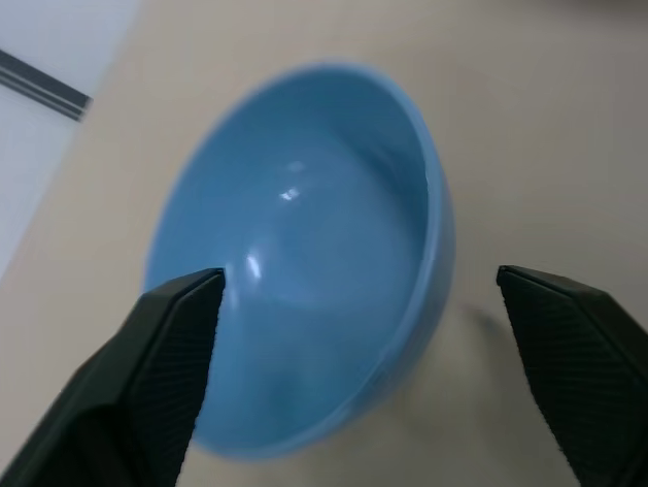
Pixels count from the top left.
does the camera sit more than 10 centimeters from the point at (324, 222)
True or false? True
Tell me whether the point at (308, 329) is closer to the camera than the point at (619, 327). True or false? False
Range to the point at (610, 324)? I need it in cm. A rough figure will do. Around 7 centimeters
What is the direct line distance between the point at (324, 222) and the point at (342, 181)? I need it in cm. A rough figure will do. Around 2 centimeters
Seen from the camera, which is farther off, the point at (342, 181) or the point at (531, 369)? The point at (342, 181)
